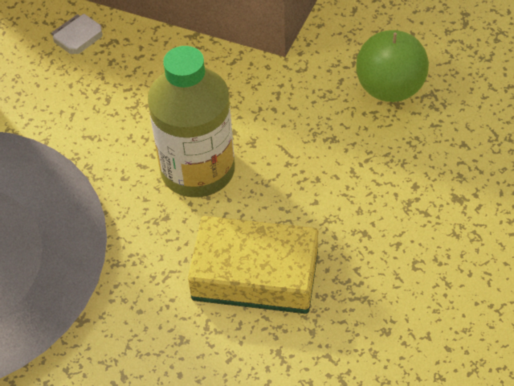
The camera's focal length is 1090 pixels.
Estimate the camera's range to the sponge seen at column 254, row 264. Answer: 80.6 cm
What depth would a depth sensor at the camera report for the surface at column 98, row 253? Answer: 83.9 cm
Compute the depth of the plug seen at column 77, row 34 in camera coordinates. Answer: 98.8 cm
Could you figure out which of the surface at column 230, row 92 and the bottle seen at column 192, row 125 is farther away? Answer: The surface at column 230, row 92
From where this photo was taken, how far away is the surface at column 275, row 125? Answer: 92.7 cm
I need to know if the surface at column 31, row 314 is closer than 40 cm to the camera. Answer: No
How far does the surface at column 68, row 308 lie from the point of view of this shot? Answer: 81.1 cm
